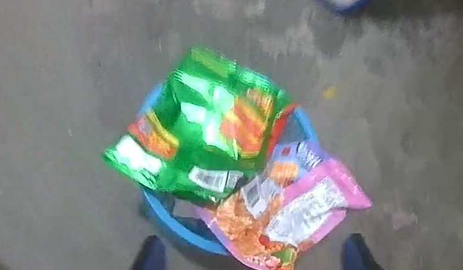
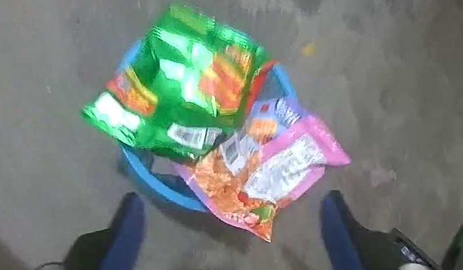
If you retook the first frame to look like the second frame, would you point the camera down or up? Down
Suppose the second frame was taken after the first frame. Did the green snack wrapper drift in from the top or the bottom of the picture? The bottom
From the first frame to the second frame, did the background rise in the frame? Yes
